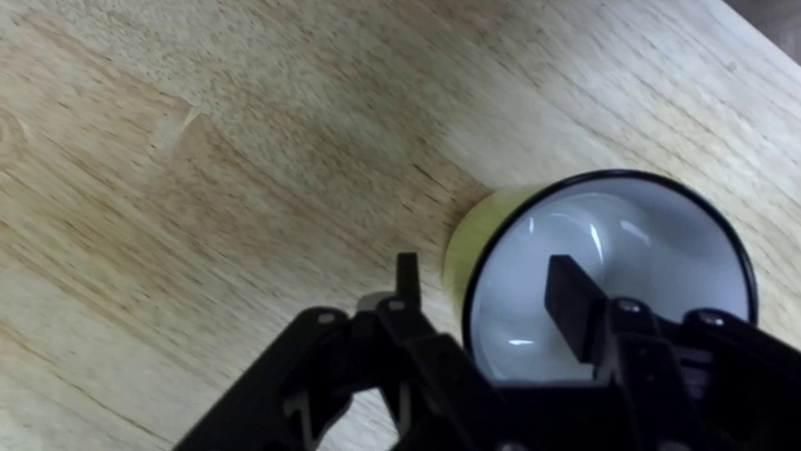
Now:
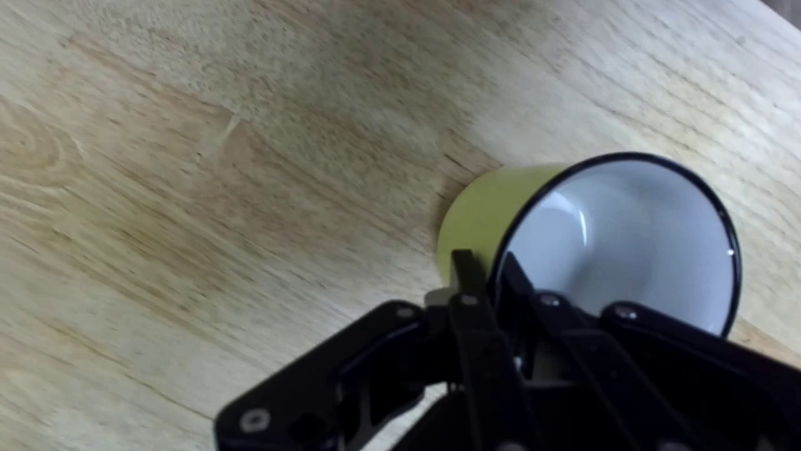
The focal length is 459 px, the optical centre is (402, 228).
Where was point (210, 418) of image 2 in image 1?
[144, 429]
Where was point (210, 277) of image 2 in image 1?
[155, 277]
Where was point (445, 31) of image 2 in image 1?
[422, 35]
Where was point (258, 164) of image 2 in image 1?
[214, 161]
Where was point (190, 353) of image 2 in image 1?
[128, 357]
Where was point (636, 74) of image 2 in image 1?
[620, 94]
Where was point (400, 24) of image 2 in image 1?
[375, 25]
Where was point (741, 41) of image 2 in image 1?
[731, 68]
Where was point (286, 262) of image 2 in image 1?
[237, 266]
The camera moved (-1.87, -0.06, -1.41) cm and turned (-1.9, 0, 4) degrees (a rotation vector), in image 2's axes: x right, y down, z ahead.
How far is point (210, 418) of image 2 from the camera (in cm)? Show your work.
In image 1: (144, 429)
Lens distortion: small
With the camera's turn undone = (144, 429) rotated by (1.9, 0, -4) degrees = (162, 428)
Shift in x = 162 − 210 = -48 px
Pixels from centre = 162 − 402 = -240 px
Depth = (focal length × move right − pixels from centre × move ahead) ÷ shift = (459 × (-1.87) − (-240) × (-1.41)) ÷ (-48) = (-858.33 − 338.4) ÷ (-48) = -1196.73 ÷ (-48) = 24.9 cm
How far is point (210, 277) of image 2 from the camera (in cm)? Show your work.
In image 1: (155, 277)
Lens distortion: small
With the camera's turn undone = (155, 277) rotated by (1.9, 0, -4) degrees = (159, 279)
Shift in x = 159 − 210 = -51 px
Pixels from centre = 159 − 402 = -243 px
Depth = (focal length × move right − pixels from centre × move ahead) ÷ shift = (459 × (-1.87) − (-243) × (-1.41)) ÷ (-51) = (-858.33 − 342.63) ÷ (-51) = -1200.96 ÷ (-51) = 23.5 cm
